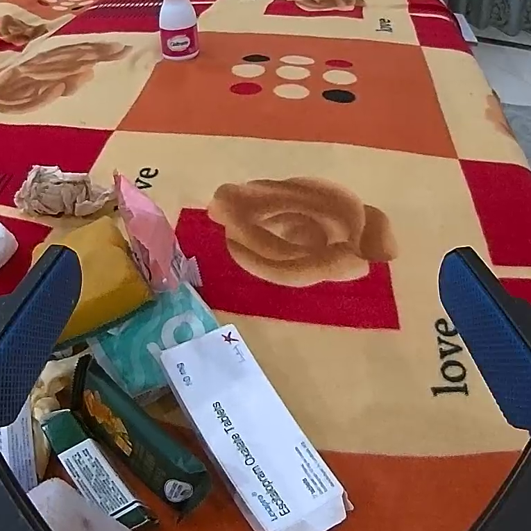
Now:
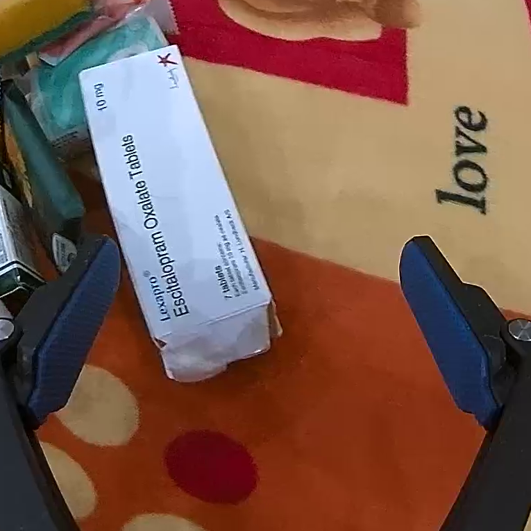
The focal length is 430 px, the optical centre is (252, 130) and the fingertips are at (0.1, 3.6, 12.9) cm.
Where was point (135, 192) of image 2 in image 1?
[232, 442]
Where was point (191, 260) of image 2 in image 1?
[284, 479]
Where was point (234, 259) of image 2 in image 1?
[315, 472]
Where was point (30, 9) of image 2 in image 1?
[106, 301]
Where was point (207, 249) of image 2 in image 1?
[294, 470]
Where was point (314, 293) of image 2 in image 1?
[363, 476]
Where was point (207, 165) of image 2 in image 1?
[281, 415]
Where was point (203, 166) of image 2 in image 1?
[278, 415]
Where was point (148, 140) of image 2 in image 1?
[233, 404]
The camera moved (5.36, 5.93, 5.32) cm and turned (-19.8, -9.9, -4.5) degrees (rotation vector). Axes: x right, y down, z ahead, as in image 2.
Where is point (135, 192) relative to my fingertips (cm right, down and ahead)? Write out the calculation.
Same point in image 1: (232, 442)
Lens distortion: large, but it has little effect on this depth
Corrected for the turn = (232, 442) rotated by (19.8, 9.9, 4.5) degrees = (289, 256)
Disparity in x = 289 - 135 = 154 px
Pixels from centre = 289 - 252 = 37 px
Depth = (focal length * move right - pixels from centre * move ahead) / disparity = (430 * 5.36 - 37 * 5.32) / 154 = (2304.8 - 196.84) / 154 = 2107.96 / 154 = 13.7 cm
Right of the camera = (x - centre x) * depth / focal length = (135 - 252) * 13.7 / 430 = -3.7 cm
Down from the camera = (y - centre y) * depth / focal length = (192 - 130) * 13.7 / 430 = 2.0 cm
Offset = (right, down, depth) - fingertips = (-3.7, 2.0, 13.7) - (0.1, 3.6, 12.9) = (-3.8, -1.6, 0.8) cm
Would closing now pinch that exact spot? maybe
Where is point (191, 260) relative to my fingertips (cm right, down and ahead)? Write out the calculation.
Same point in image 1: (284, 479)
Lens distortion: large, but it has little effect on this depth
Corrected for the turn = (284, 479) rotated by (19.8, 9.9, 4.5) degrees = (330, 288)
Disparity in x = 330 - 191 = 139 px
Pixels from centre = 330 - 252 = 78 px
Depth = (focal length * move right - pixels from centre * move ahead) / disparity = (430 * 5.36 - 78 * 5.32) / 139 = (2304.8 - 414.96) / 139 = 1889.84 / 139 = 13.6 cm
Right of the camera ~ -2.0 cm
Down from the camera ~ 4.3 cm
Offset = (right, down, depth) - fingertips = (-2.0, 4.3, 13.6) - (0.1, 3.6, 12.9) = (-2.1, 0.7, 0.7) cm
Would closing now pinch that exact spot? maybe
